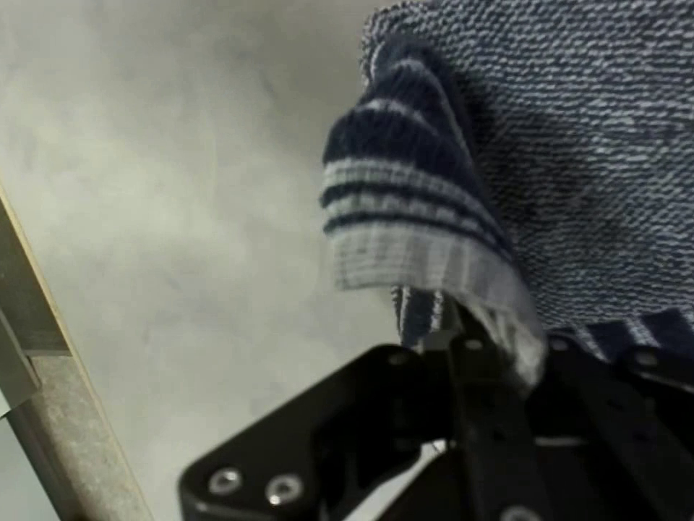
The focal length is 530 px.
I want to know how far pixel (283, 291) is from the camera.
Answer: approx. 30.1 cm
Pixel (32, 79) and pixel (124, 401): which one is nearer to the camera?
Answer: pixel (32, 79)
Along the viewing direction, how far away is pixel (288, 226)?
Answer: approx. 28.2 cm
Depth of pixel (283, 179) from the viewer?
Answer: approx. 27.1 cm
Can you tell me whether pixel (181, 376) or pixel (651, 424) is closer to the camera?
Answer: pixel (651, 424)
